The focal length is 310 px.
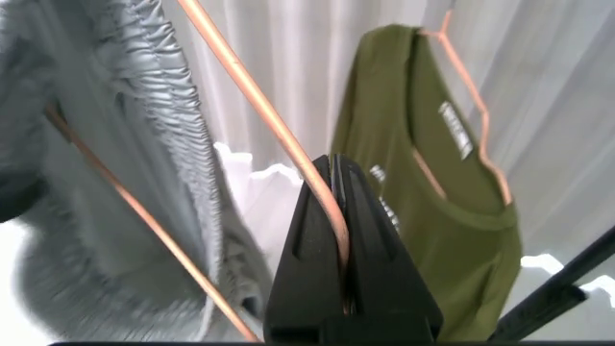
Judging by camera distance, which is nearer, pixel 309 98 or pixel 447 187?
pixel 447 187

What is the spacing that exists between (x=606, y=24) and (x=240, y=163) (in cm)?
140.5

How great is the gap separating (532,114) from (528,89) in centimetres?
7.9

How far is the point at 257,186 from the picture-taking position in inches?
59.83

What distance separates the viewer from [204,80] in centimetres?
135.0

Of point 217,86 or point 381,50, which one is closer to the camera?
point 381,50

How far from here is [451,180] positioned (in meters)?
0.32

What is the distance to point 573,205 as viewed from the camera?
949 mm

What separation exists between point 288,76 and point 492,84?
0.66m

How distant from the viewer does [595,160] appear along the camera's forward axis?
2.753 ft

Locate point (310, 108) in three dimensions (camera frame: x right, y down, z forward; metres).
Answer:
(0.026, -0.249, 1.197)

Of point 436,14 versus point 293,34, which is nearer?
point 436,14

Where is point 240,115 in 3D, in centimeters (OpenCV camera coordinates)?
(-28.1, -25.1, 136.9)

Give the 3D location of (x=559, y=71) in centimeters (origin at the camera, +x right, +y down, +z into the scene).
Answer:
(63.5, -25.0, 75.0)

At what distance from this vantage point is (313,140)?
1.30 meters

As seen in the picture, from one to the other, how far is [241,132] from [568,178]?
1.23 meters

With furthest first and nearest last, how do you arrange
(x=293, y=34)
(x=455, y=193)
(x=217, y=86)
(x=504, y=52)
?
(x=217, y=86) > (x=293, y=34) > (x=504, y=52) > (x=455, y=193)

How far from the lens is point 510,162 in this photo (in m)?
0.96

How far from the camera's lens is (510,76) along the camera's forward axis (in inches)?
31.79

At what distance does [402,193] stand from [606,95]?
28.56 inches

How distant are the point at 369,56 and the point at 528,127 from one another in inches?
26.84

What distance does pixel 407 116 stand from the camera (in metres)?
0.39

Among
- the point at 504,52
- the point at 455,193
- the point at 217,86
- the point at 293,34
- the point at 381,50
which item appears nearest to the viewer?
the point at 455,193
